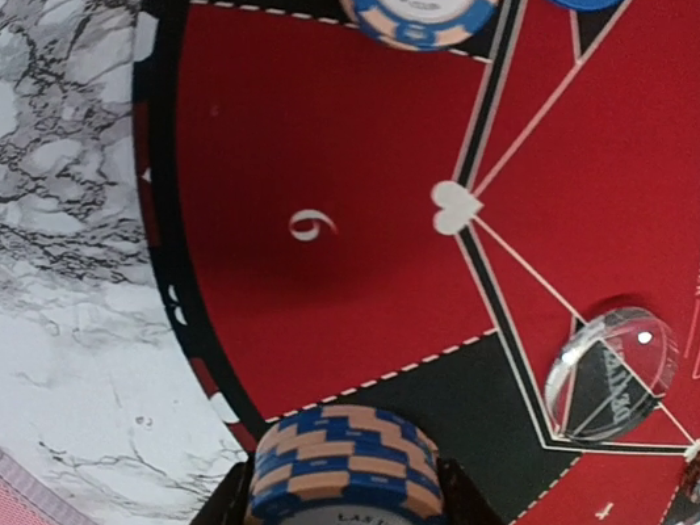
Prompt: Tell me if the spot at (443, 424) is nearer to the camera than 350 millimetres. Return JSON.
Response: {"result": true}

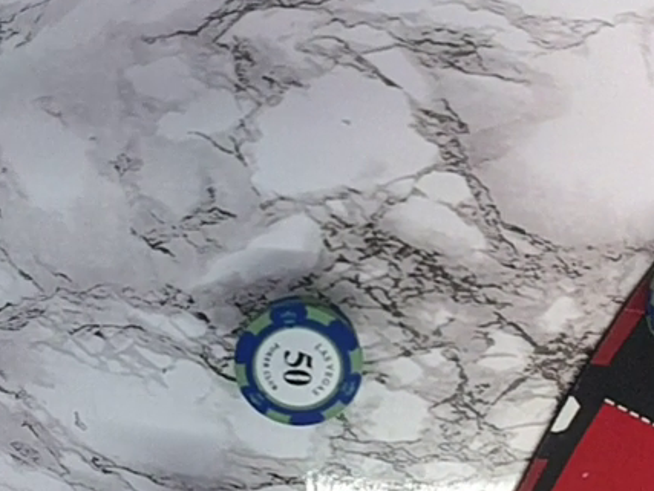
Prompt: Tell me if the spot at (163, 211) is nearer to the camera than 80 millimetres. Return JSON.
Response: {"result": false}

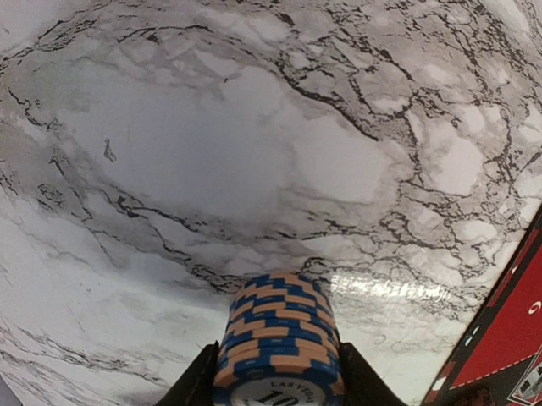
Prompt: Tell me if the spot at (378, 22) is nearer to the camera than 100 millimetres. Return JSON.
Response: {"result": true}

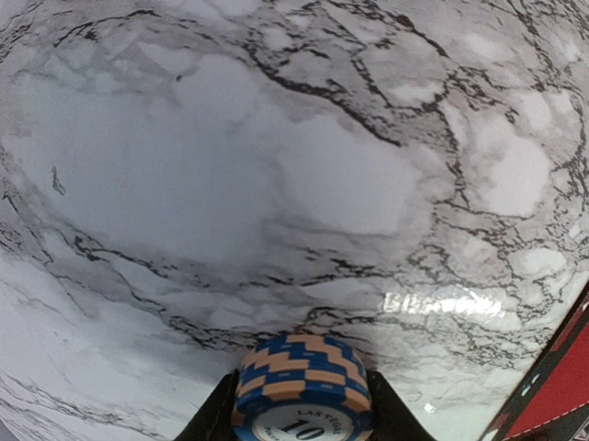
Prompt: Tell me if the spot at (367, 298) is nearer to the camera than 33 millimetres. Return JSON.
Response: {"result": false}

